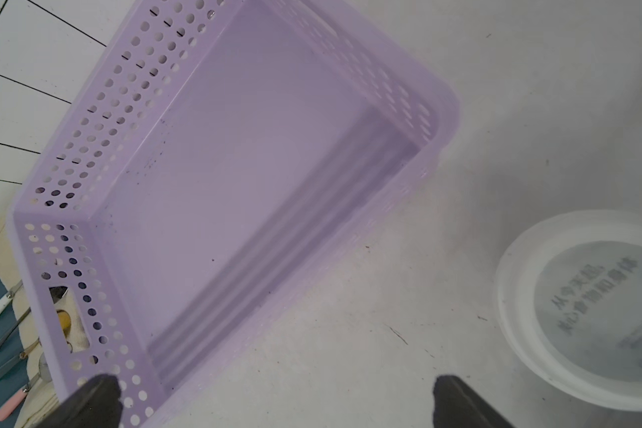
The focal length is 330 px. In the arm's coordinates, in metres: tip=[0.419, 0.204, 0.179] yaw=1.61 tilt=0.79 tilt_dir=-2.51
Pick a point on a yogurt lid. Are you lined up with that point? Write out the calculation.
Yogurt lid: at (622, 309)
Going straight down, the gripper lands at: (391, 317)
Offset right in the image: about 0.102 m
Offset up in the image: about 0.019 m
Image right, in the arm's axes = (cos(yaw), sin(yaw)) = (cos(1.61), sin(1.61)) = (-0.039, 0.999)
Image up, in the arm's axes = (-sin(yaw), cos(yaw)) = (-0.999, -0.039)
Move = offset right * image right + offset up * image up = 0.102 * (-0.039, 0.999) + 0.019 * (-0.999, -0.039) = (-0.023, 0.101) m
Goal = tip + move = (0.419, 0.204) + (-0.023, 0.101) = (0.396, 0.305) m
Distance to move = sqrt((-0.023)^2 + 0.101^2) = 0.104 m
Lined up (within 0.02 m)? 0.104 >= 0.02, so no
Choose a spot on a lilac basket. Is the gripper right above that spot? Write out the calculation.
Lilac basket: at (254, 124)
Going straight down, the gripper lands at: (391, 317)
Offset right in the image: about -0.113 m
Offset up in the image: about 0.151 m
Image right, in the arm's axes = (cos(yaw), sin(yaw)) = (cos(1.61), sin(1.61)) = (-0.039, 0.999)
Image up, in the arm's axes = (-sin(yaw), cos(yaw)) = (-0.999, -0.039)
Move = offset right * image right + offset up * image up = -0.113 * (-0.039, 0.999) + 0.151 * (-0.999, -0.039) = (-0.146, -0.119) m
Goal = tip + move = (0.419, 0.204) + (-0.146, -0.119) = (0.273, 0.085) m
Distance to move = sqrt((-0.146)^2 + (-0.119)^2) = 0.188 m
Lined up (within 0.02 m)? 0.188 >= 0.02, so no
